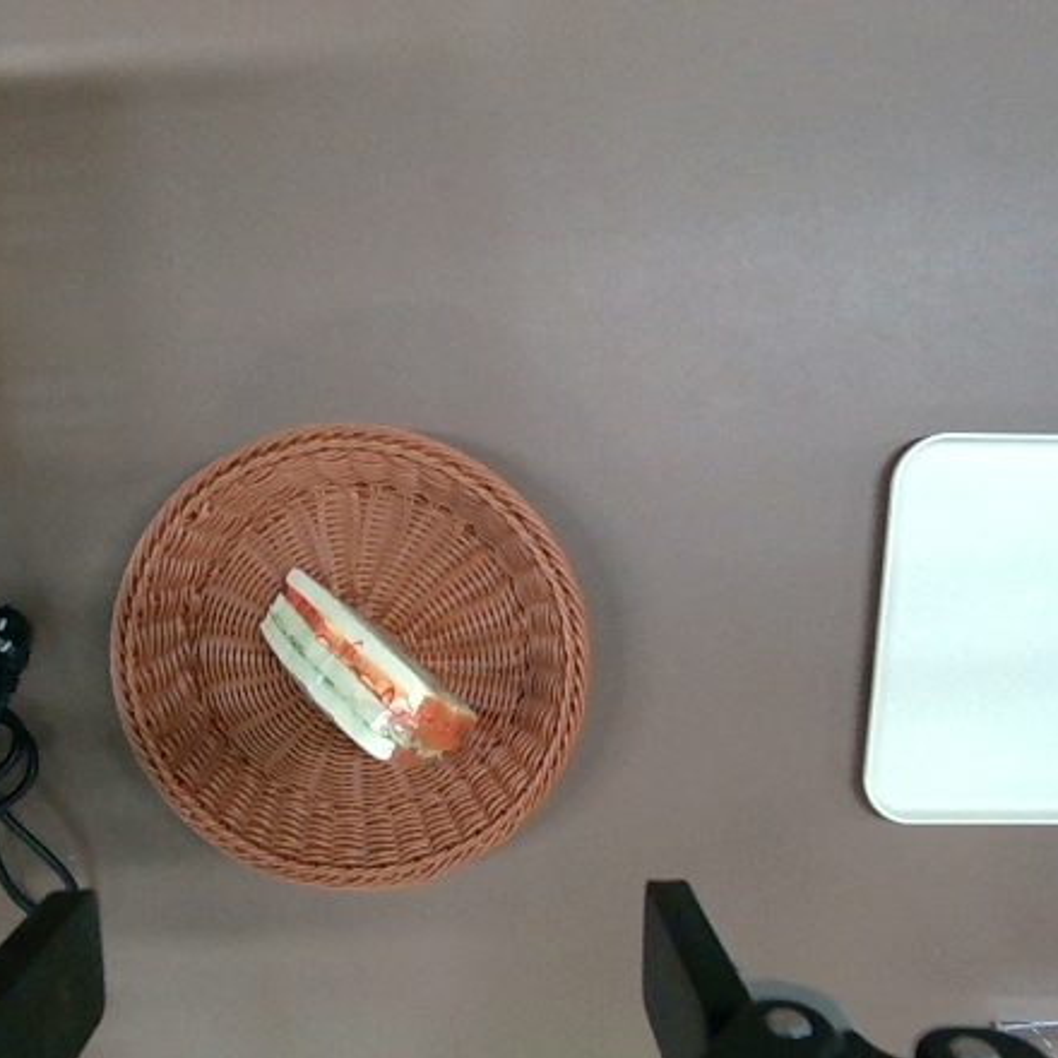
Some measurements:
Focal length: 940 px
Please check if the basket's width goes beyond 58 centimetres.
nope
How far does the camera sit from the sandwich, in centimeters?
approx. 53.0 centimetres
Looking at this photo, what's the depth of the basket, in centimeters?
approx. 61.5 centimetres
